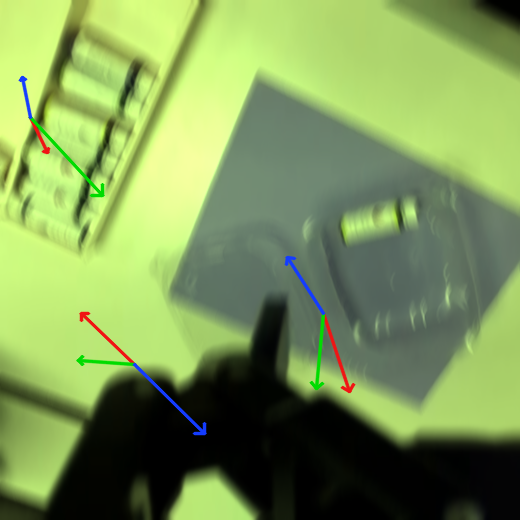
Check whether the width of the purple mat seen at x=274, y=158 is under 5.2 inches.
No
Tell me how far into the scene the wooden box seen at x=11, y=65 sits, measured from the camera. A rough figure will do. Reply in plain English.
19 inches, roughly.
